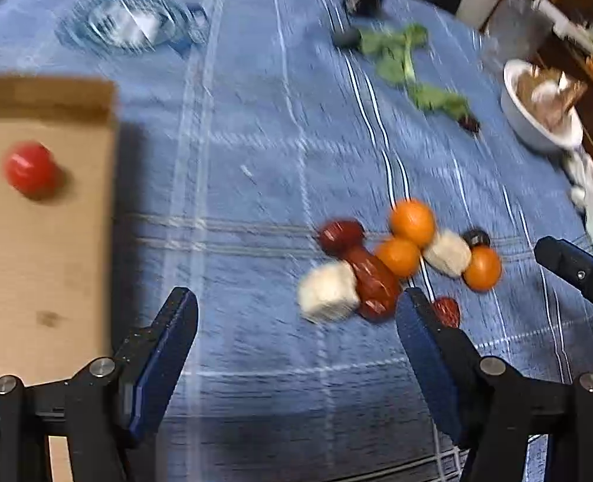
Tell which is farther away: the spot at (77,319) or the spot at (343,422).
The spot at (343,422)
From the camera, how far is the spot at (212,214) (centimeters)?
21.8 cm
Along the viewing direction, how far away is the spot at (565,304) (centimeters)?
28.6 cm
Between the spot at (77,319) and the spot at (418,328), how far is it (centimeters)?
15.9 cm
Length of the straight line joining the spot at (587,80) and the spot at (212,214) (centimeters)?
100.1 cm
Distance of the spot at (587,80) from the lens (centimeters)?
65.2 cm
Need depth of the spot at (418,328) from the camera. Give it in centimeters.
9.6 cm
